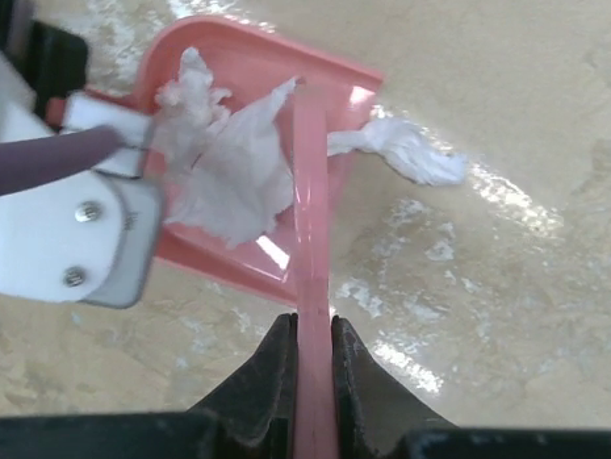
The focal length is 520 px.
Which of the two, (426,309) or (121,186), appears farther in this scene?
(426,309)

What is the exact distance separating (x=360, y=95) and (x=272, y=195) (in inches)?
2.98

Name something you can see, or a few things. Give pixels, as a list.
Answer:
- thin pink paddle (312,232)

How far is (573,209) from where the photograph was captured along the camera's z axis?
29.5cm

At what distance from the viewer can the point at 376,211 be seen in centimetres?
31.0

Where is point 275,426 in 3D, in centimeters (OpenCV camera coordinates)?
(-0.4, 2.8, 7.2)

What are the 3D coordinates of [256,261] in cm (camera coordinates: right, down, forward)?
(-3.0, 2.0, 32.1)

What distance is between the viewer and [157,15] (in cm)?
31.4

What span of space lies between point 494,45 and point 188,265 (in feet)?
0.71

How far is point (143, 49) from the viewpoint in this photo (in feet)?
1.04

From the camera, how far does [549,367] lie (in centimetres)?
30.7

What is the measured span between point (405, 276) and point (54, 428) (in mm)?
290

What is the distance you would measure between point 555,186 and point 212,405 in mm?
271

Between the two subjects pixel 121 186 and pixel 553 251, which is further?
pixel 553 251

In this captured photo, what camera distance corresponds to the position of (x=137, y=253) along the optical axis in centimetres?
15.3

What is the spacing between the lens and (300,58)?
11.57 inches

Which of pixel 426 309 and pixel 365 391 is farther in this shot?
pixel 426 309

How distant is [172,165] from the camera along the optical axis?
30.8cm
